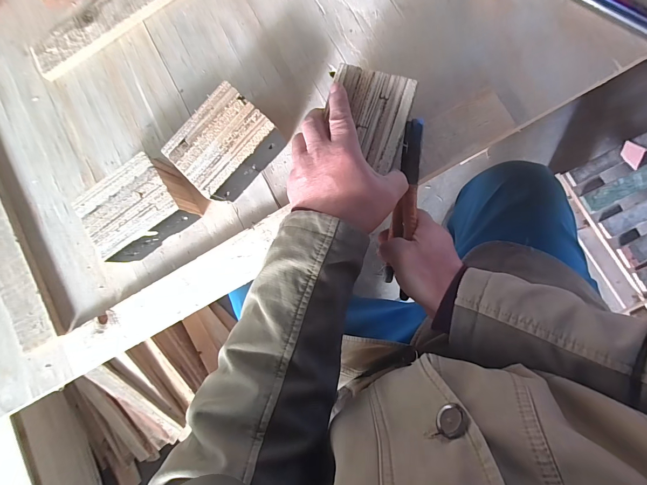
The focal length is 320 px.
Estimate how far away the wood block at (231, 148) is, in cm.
42.0
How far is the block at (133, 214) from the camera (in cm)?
43.4
